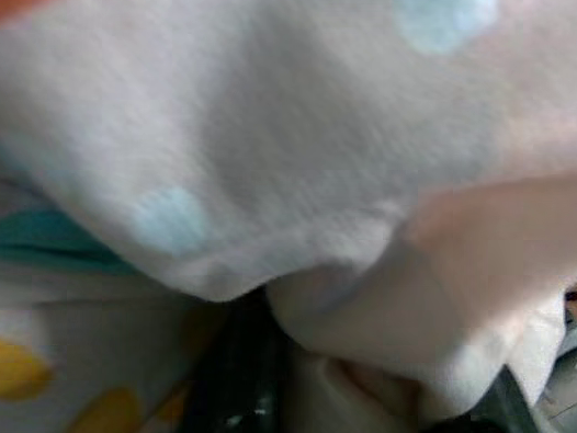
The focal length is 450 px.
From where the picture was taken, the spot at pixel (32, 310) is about three inches away.
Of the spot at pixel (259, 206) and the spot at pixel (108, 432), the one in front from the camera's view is the spot at pixel (259, 206).
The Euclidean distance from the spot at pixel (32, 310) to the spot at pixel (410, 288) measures two inches.
